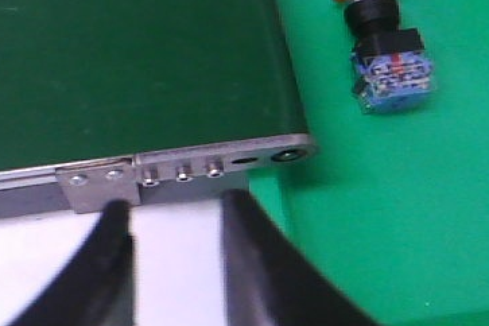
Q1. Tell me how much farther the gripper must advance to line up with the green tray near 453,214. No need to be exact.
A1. About 8 inches.

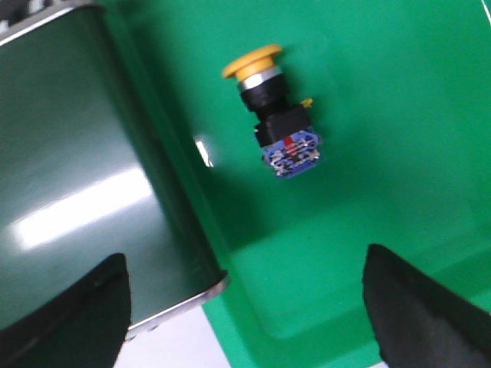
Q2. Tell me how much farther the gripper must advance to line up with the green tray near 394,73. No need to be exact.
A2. About 6 inches.

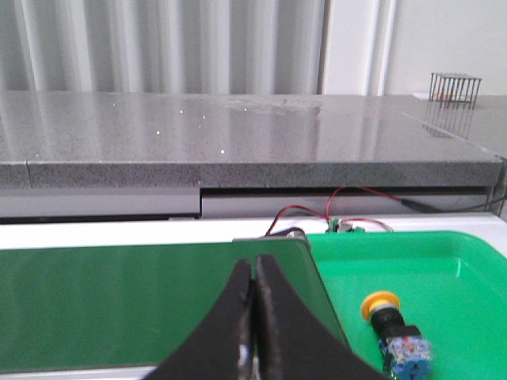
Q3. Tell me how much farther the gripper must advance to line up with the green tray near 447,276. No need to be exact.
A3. About 12 inches.

